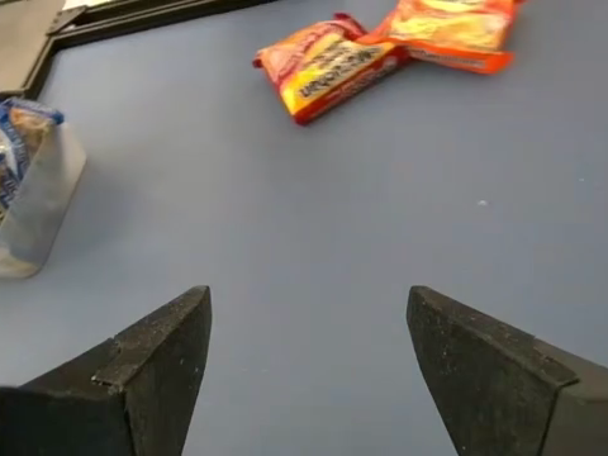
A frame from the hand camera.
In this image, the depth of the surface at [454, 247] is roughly 33 cm.
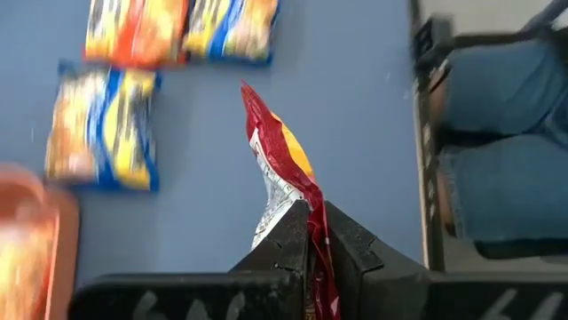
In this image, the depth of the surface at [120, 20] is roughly 33 cm.
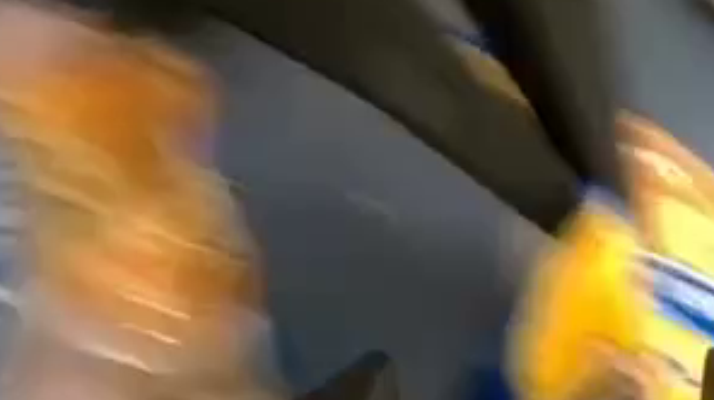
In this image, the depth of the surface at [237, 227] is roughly 19 cm.
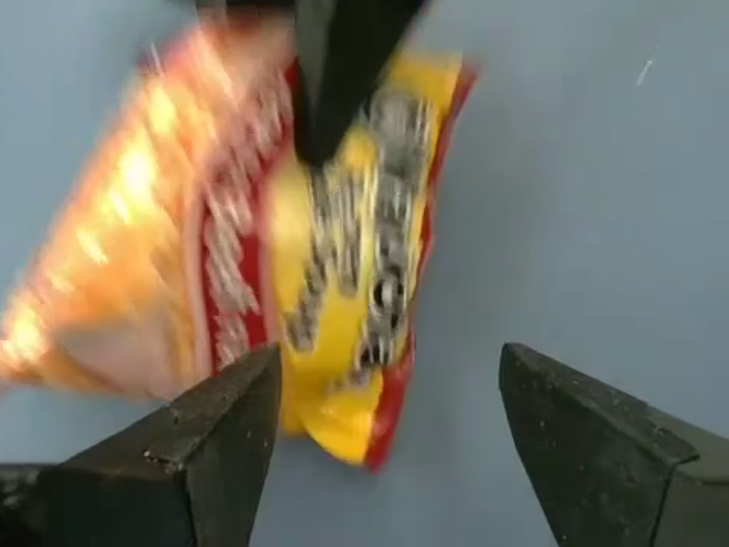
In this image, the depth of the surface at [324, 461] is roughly 14 cm.
